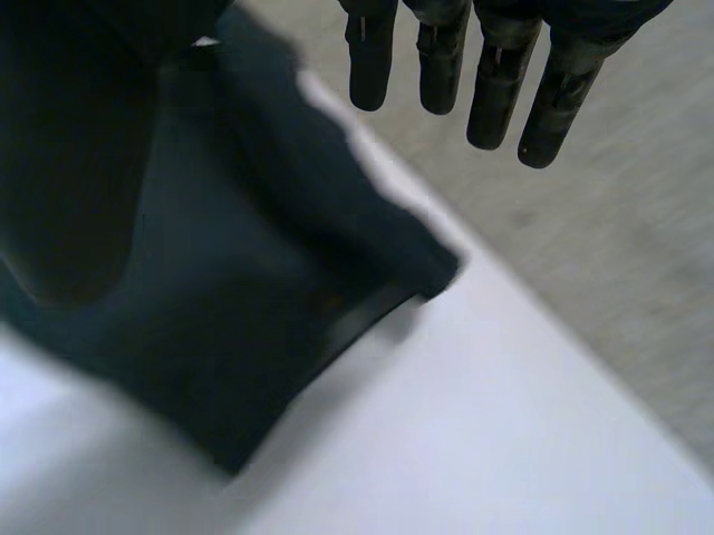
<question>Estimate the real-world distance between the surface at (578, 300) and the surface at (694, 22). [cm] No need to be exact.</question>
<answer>35</answer>
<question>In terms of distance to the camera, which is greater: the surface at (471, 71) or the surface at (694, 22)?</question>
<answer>surface at (471, 71)</answer>
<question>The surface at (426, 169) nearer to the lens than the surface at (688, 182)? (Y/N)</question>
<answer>N</answer>
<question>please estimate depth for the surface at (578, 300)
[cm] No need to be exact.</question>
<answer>60</answer>
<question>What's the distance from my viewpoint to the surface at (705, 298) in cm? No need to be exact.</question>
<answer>53</answer>
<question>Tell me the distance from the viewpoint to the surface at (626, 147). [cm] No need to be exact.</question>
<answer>54</answer>
